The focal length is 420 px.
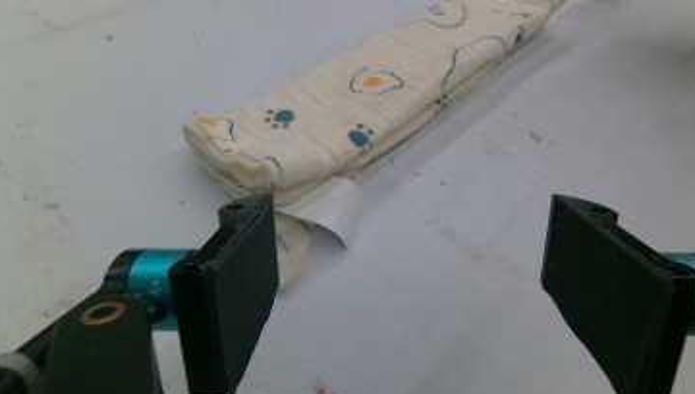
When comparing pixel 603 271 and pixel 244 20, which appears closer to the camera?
pixel 603 271

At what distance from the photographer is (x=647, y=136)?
0.828 feet

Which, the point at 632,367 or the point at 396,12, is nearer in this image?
the point at 632,367

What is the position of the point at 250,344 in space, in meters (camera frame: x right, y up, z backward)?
(-0.019, -0.030, -0.085)

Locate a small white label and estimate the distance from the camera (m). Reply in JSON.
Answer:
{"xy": [333, 209], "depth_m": 0.190}

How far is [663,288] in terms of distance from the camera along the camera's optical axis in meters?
0.064

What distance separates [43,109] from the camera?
9.54 inches

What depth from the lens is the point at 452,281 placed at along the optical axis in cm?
18.3

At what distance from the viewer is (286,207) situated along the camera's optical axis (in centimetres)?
18.7

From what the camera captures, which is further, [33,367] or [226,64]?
[226,64]

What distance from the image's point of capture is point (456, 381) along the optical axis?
0.156m

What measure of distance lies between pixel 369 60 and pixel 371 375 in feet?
0.570

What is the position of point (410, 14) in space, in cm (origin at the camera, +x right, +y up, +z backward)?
(5.0, 14.5, -33.2)

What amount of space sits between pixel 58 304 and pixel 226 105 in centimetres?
13.3

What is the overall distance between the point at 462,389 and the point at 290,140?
127 mm

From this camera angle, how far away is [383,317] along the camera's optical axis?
17.1 cm

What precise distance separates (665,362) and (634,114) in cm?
25.6

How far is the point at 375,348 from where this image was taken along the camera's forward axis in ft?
0.535
